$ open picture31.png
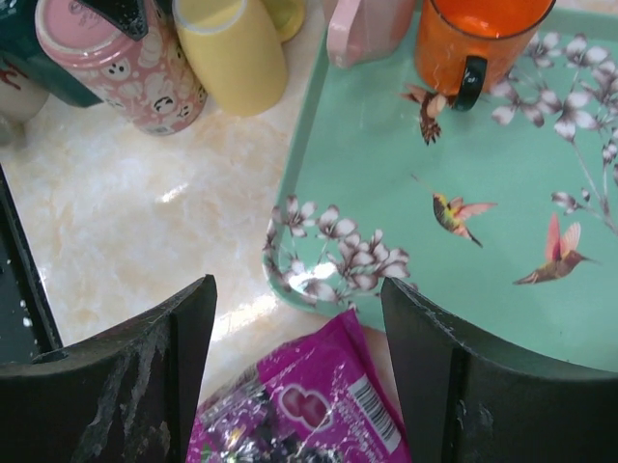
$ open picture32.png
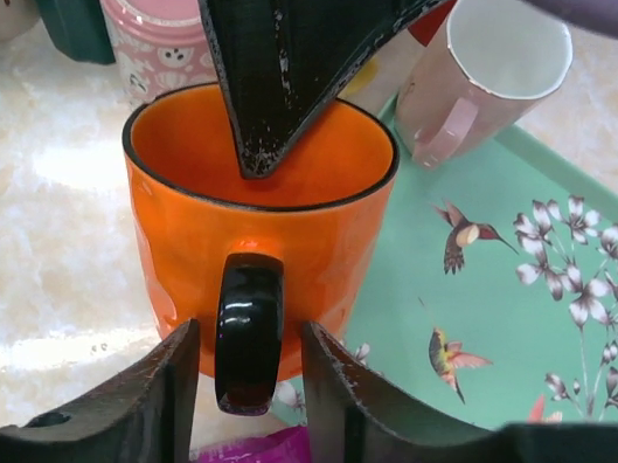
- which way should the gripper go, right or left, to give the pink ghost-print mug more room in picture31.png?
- right
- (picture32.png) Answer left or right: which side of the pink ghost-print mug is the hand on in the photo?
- right
